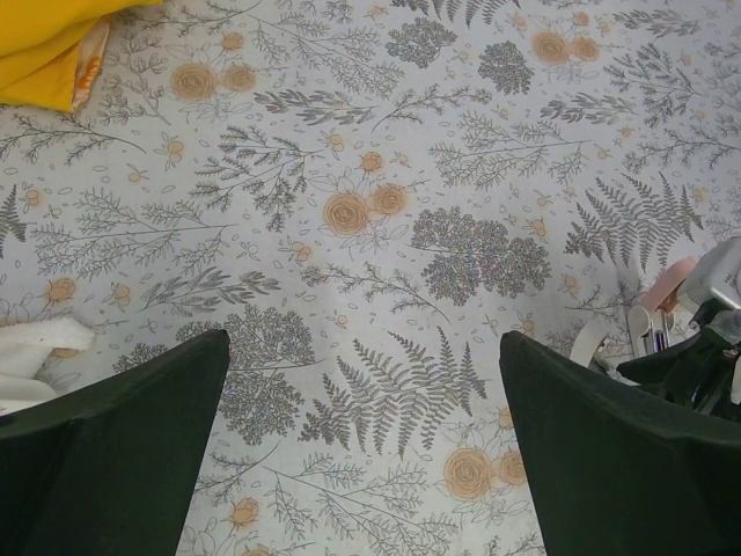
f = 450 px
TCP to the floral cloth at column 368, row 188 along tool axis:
0.241 meters
